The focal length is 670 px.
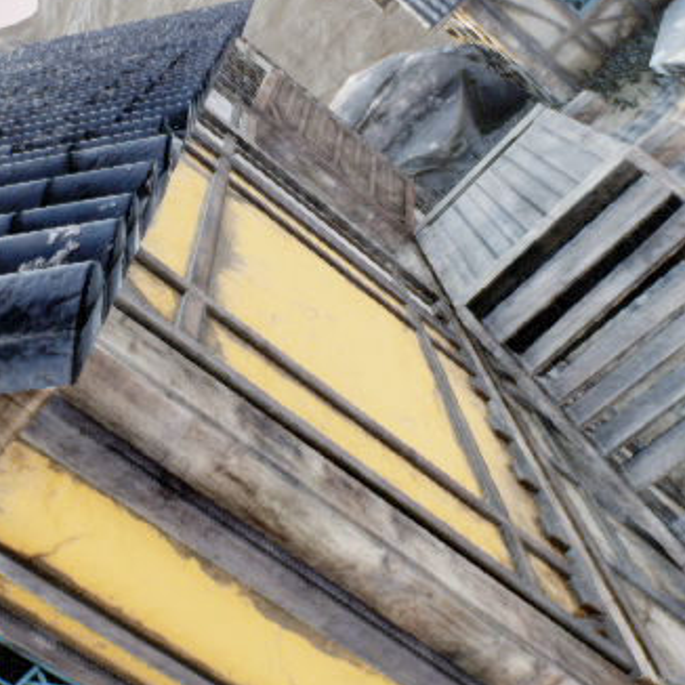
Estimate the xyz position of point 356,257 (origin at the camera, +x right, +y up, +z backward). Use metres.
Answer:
(0.07, 0.66, -5.09)

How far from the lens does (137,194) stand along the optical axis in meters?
1.34

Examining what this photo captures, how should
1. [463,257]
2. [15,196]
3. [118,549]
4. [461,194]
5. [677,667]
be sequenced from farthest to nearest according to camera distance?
[461,194]
[463,257]
[677,667]
[118,549]
[15,196]

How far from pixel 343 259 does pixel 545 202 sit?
6.37ft

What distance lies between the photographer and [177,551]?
233cm

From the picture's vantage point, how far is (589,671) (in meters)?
2.99

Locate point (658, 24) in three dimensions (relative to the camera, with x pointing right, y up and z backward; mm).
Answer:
(5232, 5446, -11855)

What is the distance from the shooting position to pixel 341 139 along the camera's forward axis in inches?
292

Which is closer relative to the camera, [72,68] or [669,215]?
[72,68]

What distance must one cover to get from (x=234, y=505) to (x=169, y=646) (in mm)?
668

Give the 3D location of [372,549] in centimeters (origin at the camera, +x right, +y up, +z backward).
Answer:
(7, -67, -243)

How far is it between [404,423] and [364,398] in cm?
27

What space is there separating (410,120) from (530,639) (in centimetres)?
1305

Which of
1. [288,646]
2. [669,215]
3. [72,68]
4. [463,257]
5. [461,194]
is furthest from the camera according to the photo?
[461,194]

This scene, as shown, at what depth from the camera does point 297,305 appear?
351 centimetres

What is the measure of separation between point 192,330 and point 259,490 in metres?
0.59

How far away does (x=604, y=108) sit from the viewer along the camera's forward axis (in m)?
6.57

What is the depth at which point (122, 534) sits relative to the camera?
89.6 inches

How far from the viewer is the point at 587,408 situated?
5284 mm

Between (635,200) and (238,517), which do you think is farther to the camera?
(635,200)

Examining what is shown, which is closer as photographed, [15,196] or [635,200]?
[15,196]

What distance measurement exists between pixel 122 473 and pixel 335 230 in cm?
360

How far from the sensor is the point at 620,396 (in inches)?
203
